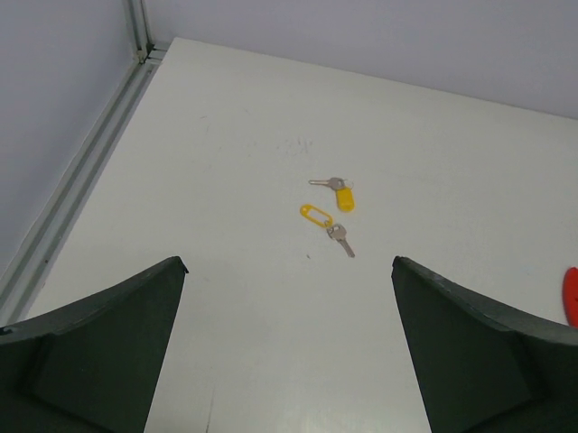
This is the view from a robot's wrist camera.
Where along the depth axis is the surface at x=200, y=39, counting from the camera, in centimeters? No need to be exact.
67 cm.
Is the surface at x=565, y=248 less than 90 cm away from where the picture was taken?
Yes.
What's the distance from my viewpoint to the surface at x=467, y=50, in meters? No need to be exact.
0.64 m.
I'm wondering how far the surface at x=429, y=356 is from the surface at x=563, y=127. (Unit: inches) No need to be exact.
31 in.
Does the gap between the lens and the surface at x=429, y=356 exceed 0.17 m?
No.
